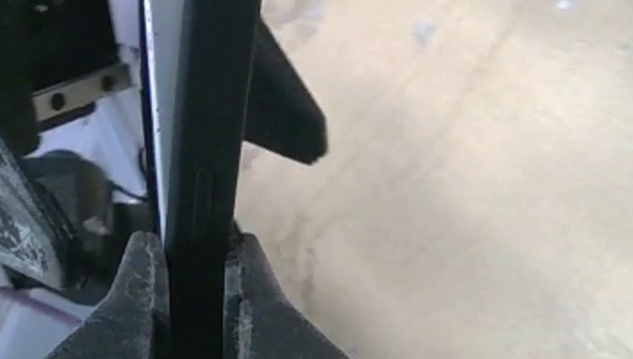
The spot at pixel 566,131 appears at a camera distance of 34.6 cm.
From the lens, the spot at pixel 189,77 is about 10.7 cm away.
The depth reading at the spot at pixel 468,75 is 39.6 cm.
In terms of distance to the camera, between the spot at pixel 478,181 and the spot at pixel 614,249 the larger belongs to the spot at pixel 478,181.
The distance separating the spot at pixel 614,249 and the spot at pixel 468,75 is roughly 11.7 cm.
